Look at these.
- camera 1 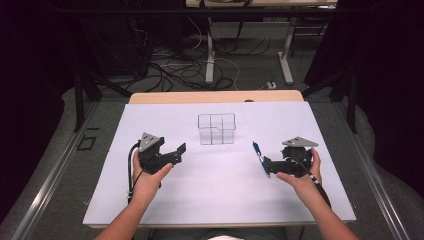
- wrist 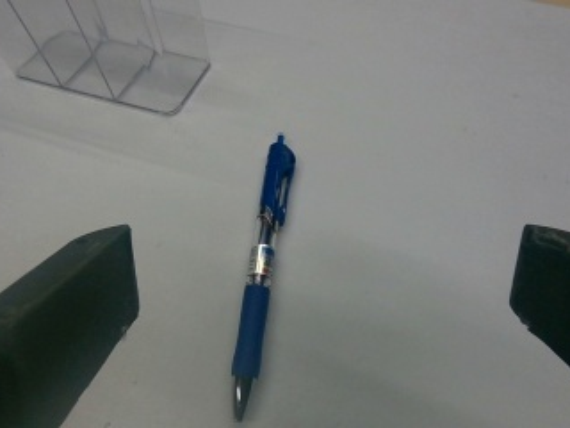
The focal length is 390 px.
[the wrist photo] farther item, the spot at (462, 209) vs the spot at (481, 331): the spot at (462, 209)
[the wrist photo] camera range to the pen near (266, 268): 7.1 in
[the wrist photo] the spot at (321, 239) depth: 7.8 in
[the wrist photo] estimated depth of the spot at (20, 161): 8.9 in
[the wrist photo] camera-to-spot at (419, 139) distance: 9.2 in
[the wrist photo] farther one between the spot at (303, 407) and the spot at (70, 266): the spot at (303, 407)
